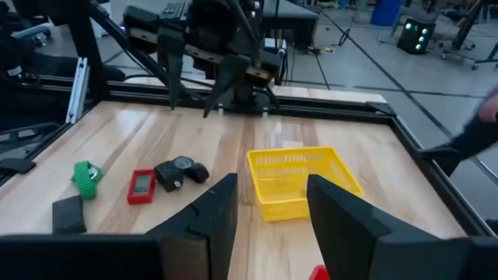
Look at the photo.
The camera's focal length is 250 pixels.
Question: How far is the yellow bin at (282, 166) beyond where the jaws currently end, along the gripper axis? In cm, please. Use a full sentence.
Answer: Counting only the direction the gripper points, the yellow bin at (282, 166) is ahead of the jaw tips by 30 cm.

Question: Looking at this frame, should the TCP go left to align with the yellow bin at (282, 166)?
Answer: Nope

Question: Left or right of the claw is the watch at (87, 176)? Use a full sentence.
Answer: The side of the gripper that the watch at (87, 176) is on is the left.

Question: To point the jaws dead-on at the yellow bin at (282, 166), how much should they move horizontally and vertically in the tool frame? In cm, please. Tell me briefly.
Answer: Move the gripper 5 cm right and 14 cm down.

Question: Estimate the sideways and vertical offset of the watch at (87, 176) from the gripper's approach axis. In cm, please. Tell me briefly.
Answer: The gripper should go 25 cm left and 13 cm down.

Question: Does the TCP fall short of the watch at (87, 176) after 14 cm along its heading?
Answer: Yep

